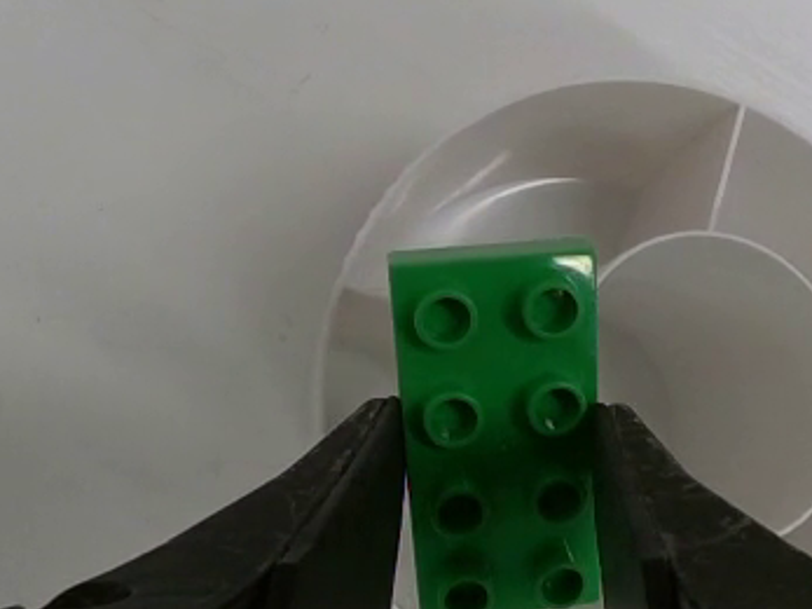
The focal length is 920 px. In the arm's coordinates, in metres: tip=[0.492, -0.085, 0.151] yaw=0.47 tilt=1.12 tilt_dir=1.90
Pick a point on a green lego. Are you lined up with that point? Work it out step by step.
Green lego: pixel (494, 322)
Spot straight below the gripper: (495, 422)
Gap right in the picture: about -0.003 m
Gap up in the picture: about 0.014 m
Picture right, in the arm's axes = (cos(yaw), sin(yaw)) = (cos(0.47), sin(0.47)) = (0.892, 0.453)
Picture up, in the arm's axes = (-sin(yaw), cos(yaw)) = (-0.453, 0.892)
Move = gap right * picture right + gap up * picture up = -0.003 * (0.892, 0.453) + 0.014 * (-0.453, 0.892) = (-0.009, 0.011) m
New position = tip + move = (0.492, -0.085) + (-0.009, 0.011) = (0.483, -0.074) m
Distance to move = sqrt((-0.009)^2 + 0.011^2) = 0.014 m
Lined up (within 0.02 m)? 0.014 < 0.02, so yes
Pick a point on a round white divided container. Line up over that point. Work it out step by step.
Round white divided container: pixel (771, 338)
Spot straight below the gripper: (495, 422)
Gap right in the picture: about 0.067 m
Gap up in the picture: about 0.022 m
Picture right, in the arm's axes = (cos(yaw), sin(yaw)) = (cos(0.47), sin(0.47)) = (0.892, 0.453)
Picture up, in the arm's axes = (-sin(yaw), cos(yaw)) = (-0.453, 0.892)
Move = gap right * picture right + gap up * picture up = 0.067 * (0.892, 0.453) + 0.022 * (-0.453, 0.892) = (0.050, 0.050) m
New position = tip + move = (0.492, -0.085) + (0.050, 0.050) = (0.542, -0.035) m
Distance to move = sqrt(0.050^2 + 0.050^2) = 0.071 m
Lined up before moving (within 0.02 m)? 0.071 >= 0.02, so no
